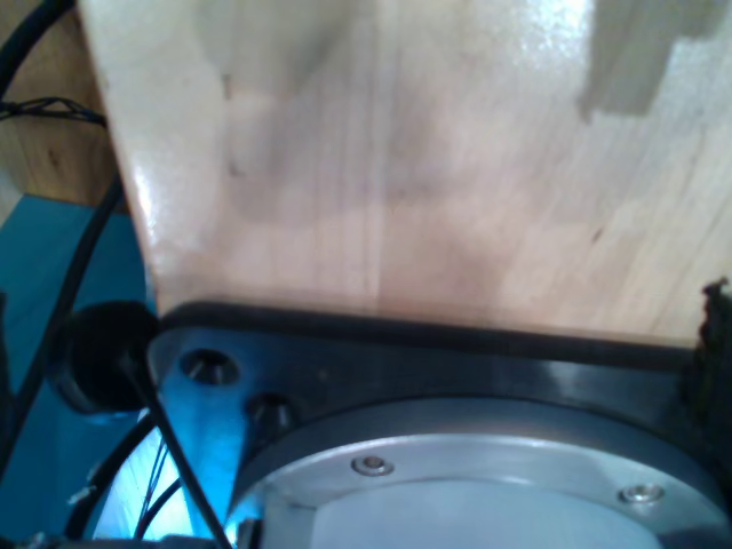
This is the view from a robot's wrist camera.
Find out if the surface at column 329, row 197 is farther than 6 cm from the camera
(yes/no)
yes
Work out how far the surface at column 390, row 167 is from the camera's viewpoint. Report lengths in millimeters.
108 mm from the camera.
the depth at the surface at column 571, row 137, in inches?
I'd say 4.0 in.
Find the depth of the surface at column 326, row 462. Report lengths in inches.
5.5 in from the camera.
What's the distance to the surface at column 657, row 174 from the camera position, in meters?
Estimated at 0.105 m.
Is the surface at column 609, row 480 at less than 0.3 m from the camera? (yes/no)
yes
